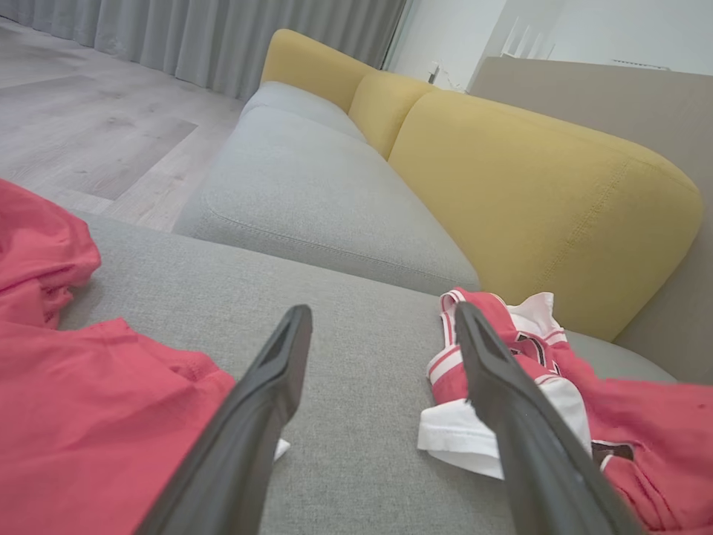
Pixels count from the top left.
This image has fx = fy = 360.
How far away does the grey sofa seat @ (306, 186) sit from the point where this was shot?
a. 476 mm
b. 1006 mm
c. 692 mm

c

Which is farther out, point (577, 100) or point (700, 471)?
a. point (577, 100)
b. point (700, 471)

a

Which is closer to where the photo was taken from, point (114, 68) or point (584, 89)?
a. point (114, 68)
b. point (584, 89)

b

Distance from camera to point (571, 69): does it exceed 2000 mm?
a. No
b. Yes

a

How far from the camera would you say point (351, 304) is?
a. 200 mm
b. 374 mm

b

